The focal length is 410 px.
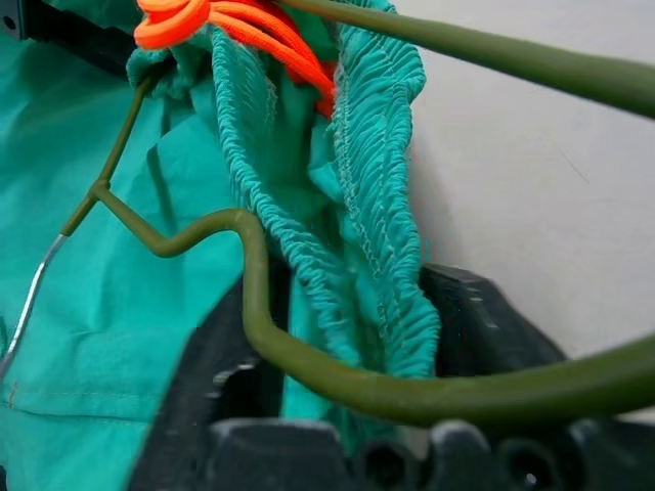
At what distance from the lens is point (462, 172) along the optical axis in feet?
0.561

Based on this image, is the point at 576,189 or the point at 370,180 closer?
the point at 370,180

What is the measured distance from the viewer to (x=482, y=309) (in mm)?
67

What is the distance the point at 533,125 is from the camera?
17.6 centimetres

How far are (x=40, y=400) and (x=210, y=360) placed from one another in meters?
0.114

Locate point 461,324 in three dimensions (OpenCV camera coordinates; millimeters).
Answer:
(24, 15, 70)

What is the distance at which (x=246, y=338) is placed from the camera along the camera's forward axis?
6.4cm

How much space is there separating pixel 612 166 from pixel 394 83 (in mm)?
119

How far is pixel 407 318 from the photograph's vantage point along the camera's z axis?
74 millimetres

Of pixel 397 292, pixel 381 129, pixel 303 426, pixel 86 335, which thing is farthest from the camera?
pixel 86 335

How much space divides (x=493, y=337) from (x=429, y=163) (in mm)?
122

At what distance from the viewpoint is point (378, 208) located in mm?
87

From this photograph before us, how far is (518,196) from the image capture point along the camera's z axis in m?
0.164

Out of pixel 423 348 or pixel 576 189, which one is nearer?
pixel 423 348

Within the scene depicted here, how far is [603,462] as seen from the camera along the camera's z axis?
0.158 ft

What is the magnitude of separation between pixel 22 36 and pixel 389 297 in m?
0.214

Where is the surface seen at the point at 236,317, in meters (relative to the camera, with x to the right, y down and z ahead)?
(-0.015, 0.013, 0.068)

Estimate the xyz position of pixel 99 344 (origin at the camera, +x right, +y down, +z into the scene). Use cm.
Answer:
(-7.8, 3.6, 13.9)

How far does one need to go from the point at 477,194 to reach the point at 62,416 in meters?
0.172

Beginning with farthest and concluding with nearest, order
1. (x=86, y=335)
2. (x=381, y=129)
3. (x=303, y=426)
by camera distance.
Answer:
1. (x=86, y=335)
2. (x=381, y=129)
3. (x=303, y=426)

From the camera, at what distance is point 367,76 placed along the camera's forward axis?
10.6cm

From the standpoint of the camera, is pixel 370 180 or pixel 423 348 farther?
pixel 370 180

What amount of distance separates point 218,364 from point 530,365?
4.8 cm
